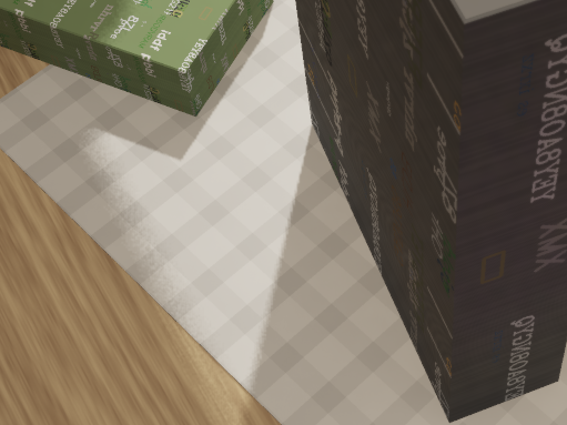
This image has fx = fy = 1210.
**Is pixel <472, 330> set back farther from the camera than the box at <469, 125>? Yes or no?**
yes

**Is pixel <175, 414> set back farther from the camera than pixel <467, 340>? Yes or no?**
yes

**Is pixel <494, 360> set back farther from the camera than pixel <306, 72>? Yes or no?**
no

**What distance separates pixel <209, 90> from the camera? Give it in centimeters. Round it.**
68 centimetres

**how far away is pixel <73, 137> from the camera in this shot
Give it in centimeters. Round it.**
68 centimetres

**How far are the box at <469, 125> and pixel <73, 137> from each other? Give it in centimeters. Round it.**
35 centimetres

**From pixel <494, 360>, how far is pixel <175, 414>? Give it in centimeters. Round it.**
16 centimetres

